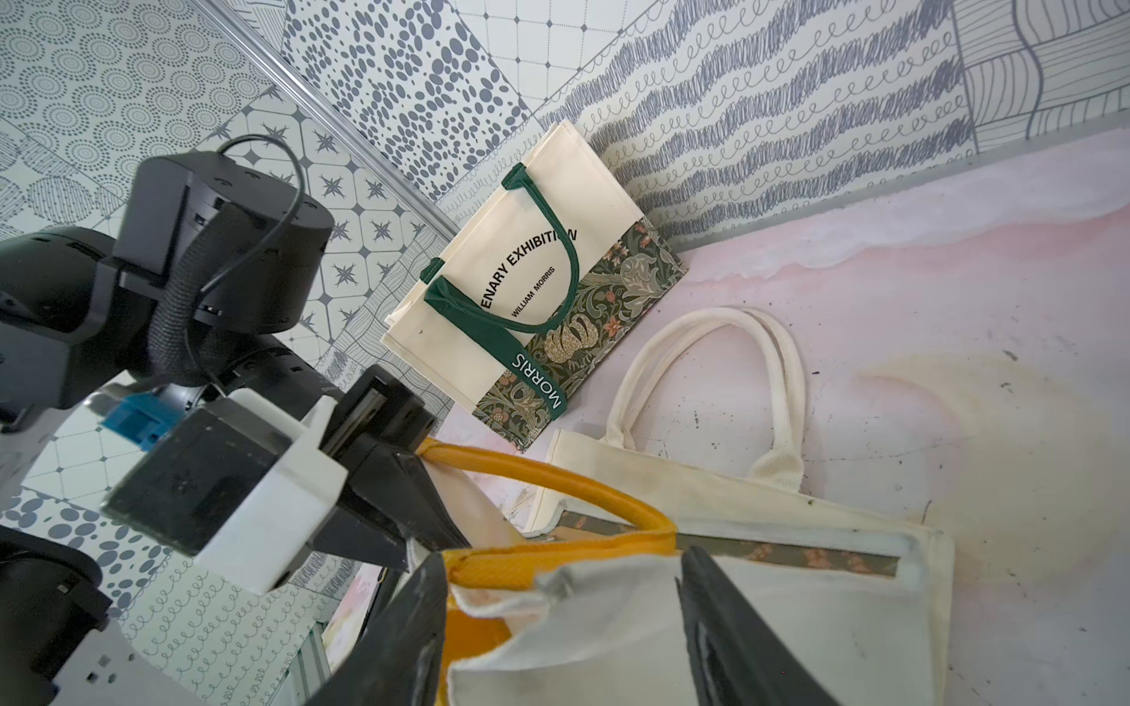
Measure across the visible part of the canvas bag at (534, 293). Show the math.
Physical size: about 33.8 cm
Opposite edges: (447, 394), (624, 191)
Size in pixels = sqrt((624 - 447)^2 + (394 - 191)^2) = 269 px
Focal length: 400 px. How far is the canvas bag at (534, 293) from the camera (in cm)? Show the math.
Distance from the camera = focal length * physical size / size in pixels = 400 * 33.8 / 269 = 50.3 cm
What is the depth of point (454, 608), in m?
0.159
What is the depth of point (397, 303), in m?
0.831
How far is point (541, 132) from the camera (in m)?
0.579
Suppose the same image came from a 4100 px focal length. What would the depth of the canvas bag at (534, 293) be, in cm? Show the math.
Distance from the camera = focal length * physical size / size in pixels = 4100 * 33.8 / 269 = 515.2 cm
